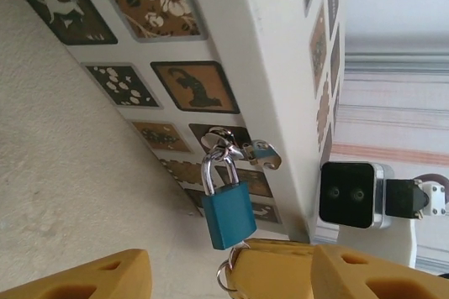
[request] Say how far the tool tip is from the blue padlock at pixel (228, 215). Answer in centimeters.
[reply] approx. 5.0 cm
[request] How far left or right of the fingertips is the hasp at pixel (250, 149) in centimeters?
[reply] 0.9 cm right
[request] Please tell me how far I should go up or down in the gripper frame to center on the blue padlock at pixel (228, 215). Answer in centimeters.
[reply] 2.0 cm down
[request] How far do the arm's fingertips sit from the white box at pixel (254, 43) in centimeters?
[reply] approx. 6.3 cm
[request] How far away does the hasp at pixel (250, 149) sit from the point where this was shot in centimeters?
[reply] approx. 14.0 cm
